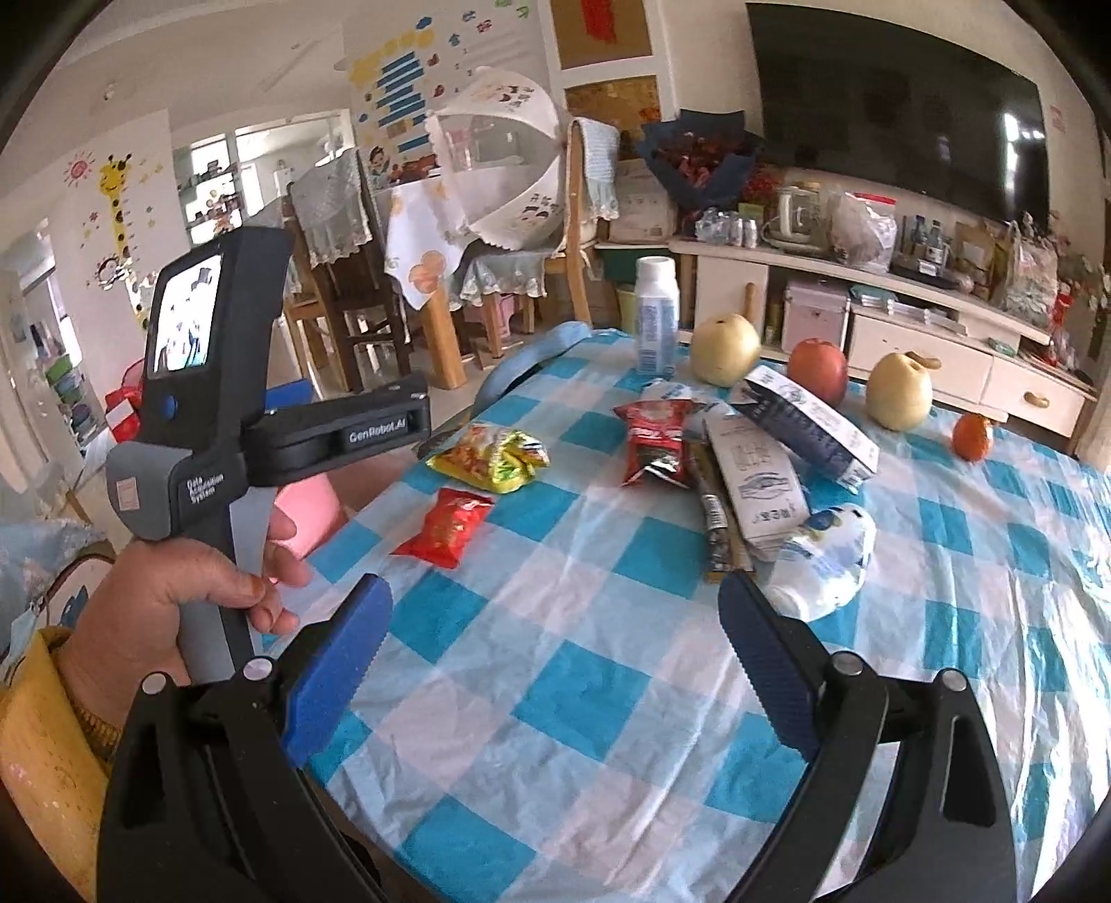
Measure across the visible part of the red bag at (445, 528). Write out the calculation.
Physical size ≈ 3.6 cm
Opposite edges: (425, 516), (468, 542)
Size in the image = √((468 − 425)² + (542 − 516)²) = 50 px
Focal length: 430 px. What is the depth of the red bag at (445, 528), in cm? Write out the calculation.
Depth = focal length × physical size / size in the image = 430 × 3.6 / 50 = 31.0 cm
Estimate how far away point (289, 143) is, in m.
2.960
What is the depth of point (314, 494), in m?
0.320
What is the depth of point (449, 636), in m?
0.239
